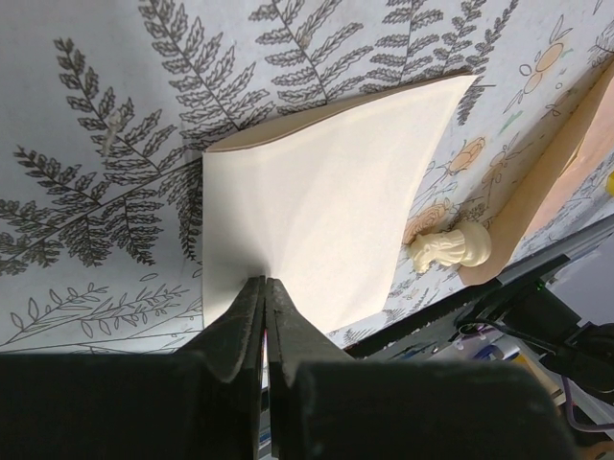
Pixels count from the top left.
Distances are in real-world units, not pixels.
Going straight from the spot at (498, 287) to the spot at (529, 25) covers thirty-six centimetres.
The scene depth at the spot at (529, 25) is fourteen centimetres.
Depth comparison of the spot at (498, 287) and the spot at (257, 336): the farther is the spot at (498, 287).
